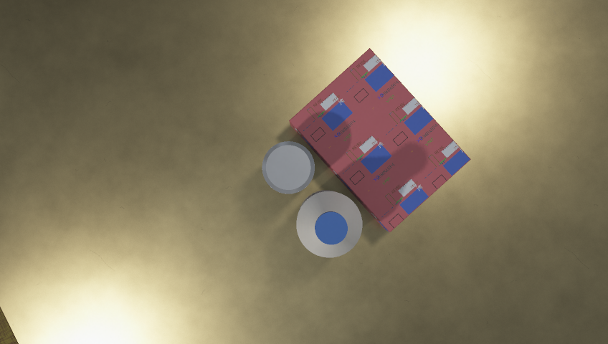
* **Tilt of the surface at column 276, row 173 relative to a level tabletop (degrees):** 0
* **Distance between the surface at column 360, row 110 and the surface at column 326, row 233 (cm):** 18.4
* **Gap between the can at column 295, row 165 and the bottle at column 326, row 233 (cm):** 1.1
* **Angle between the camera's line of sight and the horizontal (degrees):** 89
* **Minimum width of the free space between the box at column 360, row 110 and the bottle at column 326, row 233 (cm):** 0.9
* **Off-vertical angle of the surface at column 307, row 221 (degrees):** 27
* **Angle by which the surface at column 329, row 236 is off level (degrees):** 0
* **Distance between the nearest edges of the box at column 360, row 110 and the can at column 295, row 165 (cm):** 0.8
